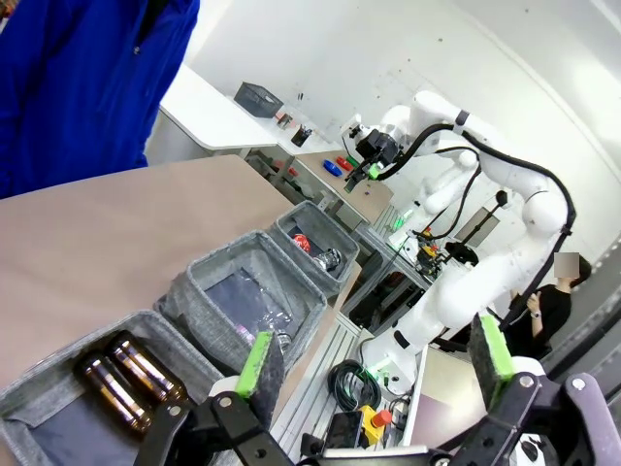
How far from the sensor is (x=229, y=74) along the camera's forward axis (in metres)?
2.200

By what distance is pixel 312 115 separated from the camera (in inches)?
124.76

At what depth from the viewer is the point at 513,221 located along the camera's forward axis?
2840 mm

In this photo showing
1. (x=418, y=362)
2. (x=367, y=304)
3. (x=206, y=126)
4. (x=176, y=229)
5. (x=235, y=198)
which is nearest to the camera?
(x=176, y=229)

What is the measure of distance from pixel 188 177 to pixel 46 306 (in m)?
0.563

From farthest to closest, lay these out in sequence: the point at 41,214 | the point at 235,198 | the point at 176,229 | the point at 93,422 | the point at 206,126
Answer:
the point at 206,126 > the point at 235,198 > the point at 176,229 > the point at 41,214 > the point at 93,422

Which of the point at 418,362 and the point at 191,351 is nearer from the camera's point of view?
the point at 191,351

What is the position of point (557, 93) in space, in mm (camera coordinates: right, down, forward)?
(2175, -1272, 2372)

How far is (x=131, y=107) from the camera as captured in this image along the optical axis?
645 millimetres

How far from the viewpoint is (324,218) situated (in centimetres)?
106.6

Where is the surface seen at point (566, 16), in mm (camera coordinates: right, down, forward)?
(2329, -2014, 2110)

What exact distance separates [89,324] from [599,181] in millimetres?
3647

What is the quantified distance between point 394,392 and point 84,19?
1.167m

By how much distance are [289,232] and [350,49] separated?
255.9 cm

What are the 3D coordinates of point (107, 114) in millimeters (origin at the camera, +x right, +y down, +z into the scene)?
(-406, -248, 592)

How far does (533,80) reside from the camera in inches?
95.42

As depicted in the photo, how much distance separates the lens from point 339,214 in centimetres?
219.8

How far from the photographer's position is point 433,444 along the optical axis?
2.612 feet

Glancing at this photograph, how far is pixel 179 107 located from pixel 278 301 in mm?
921

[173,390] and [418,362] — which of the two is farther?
[418,362]

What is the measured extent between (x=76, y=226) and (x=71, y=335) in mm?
223

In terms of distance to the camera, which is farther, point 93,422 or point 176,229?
point 176,229

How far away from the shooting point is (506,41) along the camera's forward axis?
2407 mm
